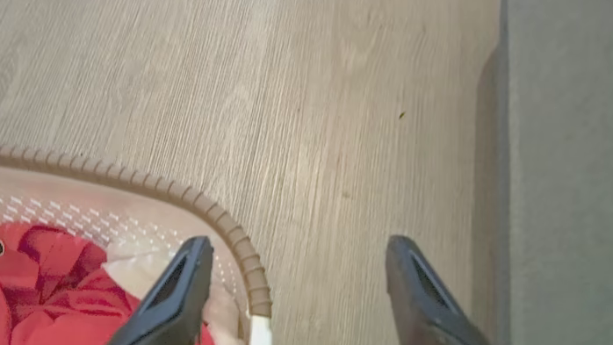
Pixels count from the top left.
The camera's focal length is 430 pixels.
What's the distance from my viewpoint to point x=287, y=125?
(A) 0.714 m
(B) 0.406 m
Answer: B
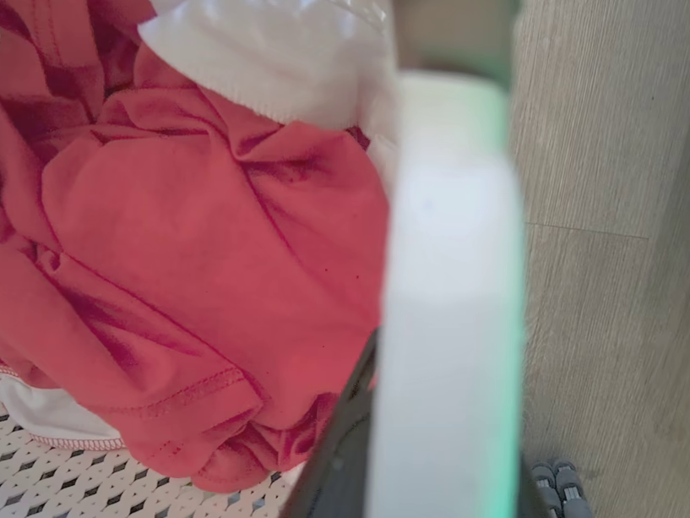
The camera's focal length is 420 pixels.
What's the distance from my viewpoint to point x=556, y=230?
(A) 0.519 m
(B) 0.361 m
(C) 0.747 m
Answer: B
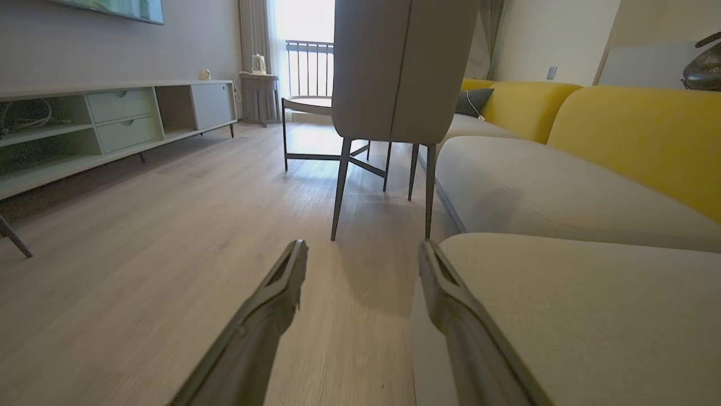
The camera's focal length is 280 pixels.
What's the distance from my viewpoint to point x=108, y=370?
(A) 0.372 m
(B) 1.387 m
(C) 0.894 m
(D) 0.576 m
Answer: D
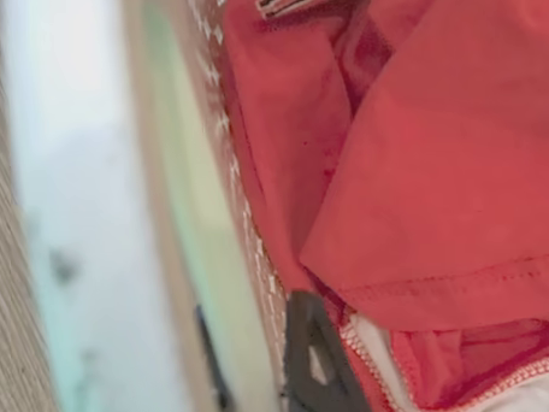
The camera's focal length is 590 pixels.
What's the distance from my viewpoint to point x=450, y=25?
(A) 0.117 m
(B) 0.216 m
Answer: A
